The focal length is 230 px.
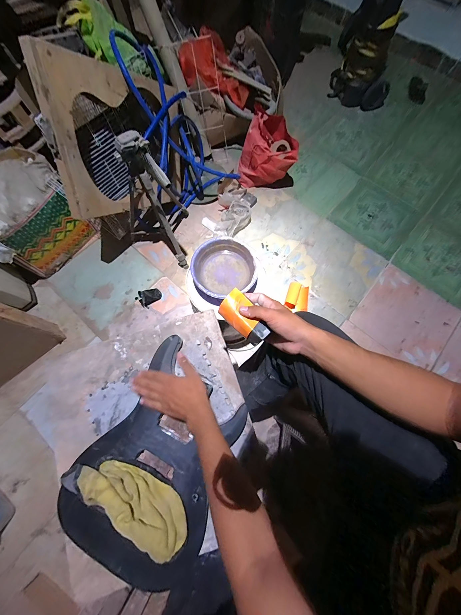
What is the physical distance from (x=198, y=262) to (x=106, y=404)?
45.9 cm

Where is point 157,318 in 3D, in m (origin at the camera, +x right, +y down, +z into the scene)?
(-0.338, 0.052, 1.076)

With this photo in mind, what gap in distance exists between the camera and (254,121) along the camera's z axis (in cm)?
107.3

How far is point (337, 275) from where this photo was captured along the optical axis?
3.711 feet

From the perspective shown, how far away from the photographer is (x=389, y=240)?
1162 mm

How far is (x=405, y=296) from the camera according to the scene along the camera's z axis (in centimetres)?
109.2

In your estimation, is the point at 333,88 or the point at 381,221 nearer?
the point at 381,221

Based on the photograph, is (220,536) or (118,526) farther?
(118,526)

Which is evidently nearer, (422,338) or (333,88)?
(422,338)

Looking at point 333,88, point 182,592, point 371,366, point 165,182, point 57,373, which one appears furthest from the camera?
point 333,88

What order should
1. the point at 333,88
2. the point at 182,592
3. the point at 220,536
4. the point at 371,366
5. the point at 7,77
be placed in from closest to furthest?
1. the point at 220,536
2. the point at 371,366
3. the point at 182,592
4. the point at 7,77
5. the point at 333,88

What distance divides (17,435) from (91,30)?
1661 millimetres

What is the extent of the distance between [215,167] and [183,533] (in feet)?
5.00

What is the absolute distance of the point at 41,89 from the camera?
630 millimetres

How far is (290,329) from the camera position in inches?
14.86

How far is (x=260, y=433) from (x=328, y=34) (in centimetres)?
257.5

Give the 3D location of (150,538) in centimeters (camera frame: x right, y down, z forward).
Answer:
(-14.2, 40.9, 41.3)

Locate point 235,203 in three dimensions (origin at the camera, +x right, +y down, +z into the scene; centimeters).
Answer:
(2.6, -52.1, 116.2)

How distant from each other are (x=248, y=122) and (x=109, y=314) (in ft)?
3.75

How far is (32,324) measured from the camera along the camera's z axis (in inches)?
33.72

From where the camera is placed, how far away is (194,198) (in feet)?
4.09

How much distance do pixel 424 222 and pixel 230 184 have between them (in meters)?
1.00

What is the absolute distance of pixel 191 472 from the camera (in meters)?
0.48
